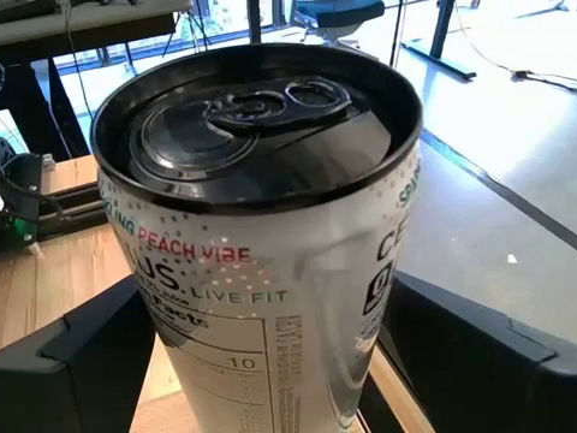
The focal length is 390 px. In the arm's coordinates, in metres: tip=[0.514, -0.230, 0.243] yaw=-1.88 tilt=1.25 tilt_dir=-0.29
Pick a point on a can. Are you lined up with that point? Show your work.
Can: pixel (261, 229)
Going straight down, the gripper lands at: (282, 283)
Gap right in the picture ≈ -0.005 m
Gap up in the picture ≈ -0.031 m, after correcting for the viewing angle (in raw pixels, the point is above the landing spot)
Picture right, in the arm's axes = (cos(yaw), sin(yaw)) = (cos(-1.88), sin(-1.88)) = (-0.304, -0.953)
Picture up, in the arm's axes = (-sin(yaw), cos(yaw)) = (0.953, -0.304)
Move = gap right × picture right + gap up × picture up = -0.005 × (-0.304, -0.953) + (-0.031) × (0.953, -0.304) = (-0.028, 0.014) m
Goal = tip + move = (0.514, -0.230) + (-0.028, 0.014) = (0.486, -0.216) m
Distance to move = √((-0.028)² + 0.014²) = 0.031 m
Lined up (within 0.02 m)? 0.031 ≥ 0.02, so no
